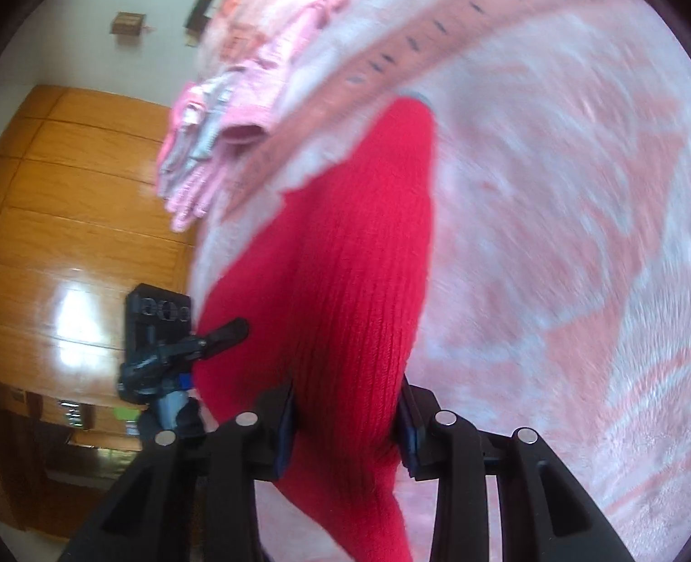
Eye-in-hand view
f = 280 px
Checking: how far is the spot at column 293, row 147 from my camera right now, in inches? about 13.0 inches
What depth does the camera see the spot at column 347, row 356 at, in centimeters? about 8.6 centimeters
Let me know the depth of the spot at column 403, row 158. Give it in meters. about 0.116 meters
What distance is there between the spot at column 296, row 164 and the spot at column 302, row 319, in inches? about 10.4 inches
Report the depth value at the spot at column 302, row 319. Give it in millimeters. about 94 millimeters
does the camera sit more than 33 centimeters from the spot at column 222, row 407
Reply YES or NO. NO
